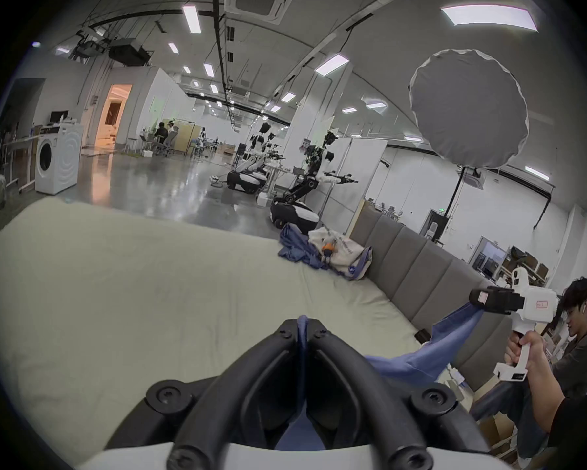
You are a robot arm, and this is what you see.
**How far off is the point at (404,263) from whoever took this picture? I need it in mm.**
784 millimeters

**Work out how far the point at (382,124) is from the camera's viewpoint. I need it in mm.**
6560 millimeters

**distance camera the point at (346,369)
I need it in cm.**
5.9 centimeters

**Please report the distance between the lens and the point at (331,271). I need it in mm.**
912 millimeters

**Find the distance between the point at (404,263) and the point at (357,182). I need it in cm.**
202.2 centimeters

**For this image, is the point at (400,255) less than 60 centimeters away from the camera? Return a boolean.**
false

